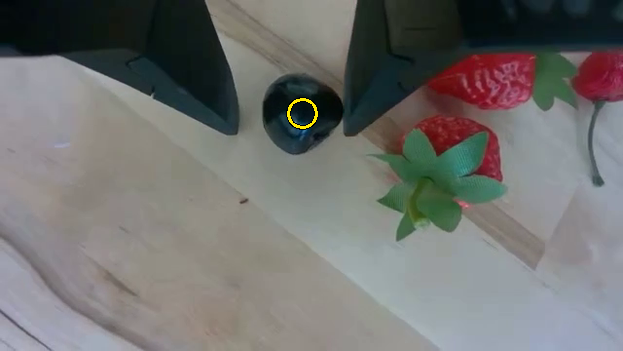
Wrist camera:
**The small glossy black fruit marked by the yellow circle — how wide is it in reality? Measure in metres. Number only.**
0.024

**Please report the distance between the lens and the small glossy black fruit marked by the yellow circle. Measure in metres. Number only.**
0.095

